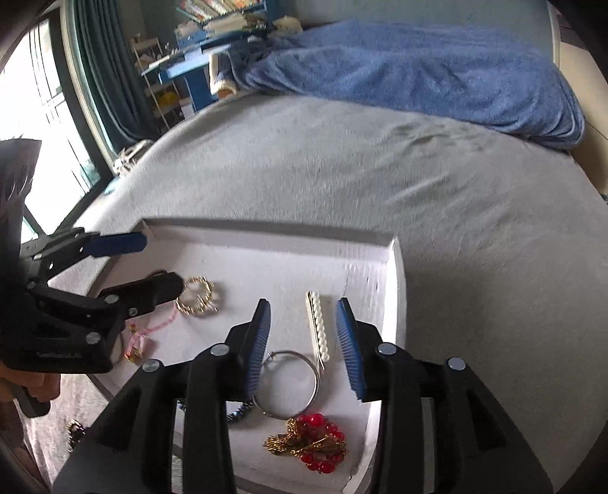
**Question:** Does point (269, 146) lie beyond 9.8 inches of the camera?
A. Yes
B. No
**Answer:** A

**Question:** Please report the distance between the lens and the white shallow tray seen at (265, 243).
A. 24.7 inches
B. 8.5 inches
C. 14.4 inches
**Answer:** B

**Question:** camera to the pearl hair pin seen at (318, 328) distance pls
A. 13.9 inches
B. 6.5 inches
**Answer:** B

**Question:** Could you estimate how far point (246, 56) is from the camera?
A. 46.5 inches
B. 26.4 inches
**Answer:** B

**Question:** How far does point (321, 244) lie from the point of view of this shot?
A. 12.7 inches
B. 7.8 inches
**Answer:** B

